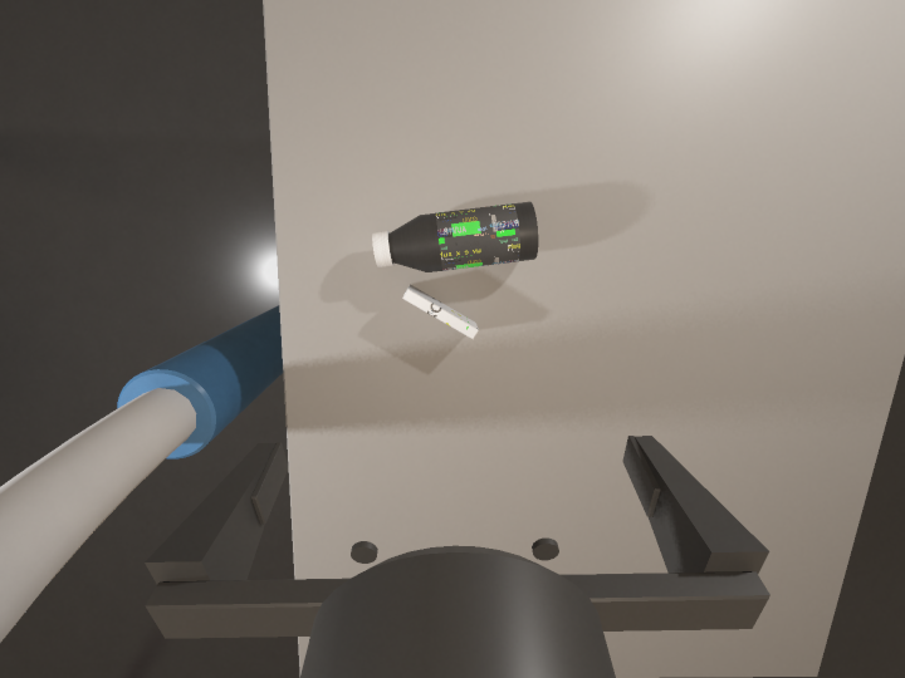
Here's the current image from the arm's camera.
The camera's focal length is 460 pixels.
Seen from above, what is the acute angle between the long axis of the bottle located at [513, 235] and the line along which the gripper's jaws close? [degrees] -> 6
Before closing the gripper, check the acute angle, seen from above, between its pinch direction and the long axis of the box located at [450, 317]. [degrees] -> 32
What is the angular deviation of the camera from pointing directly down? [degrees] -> 14
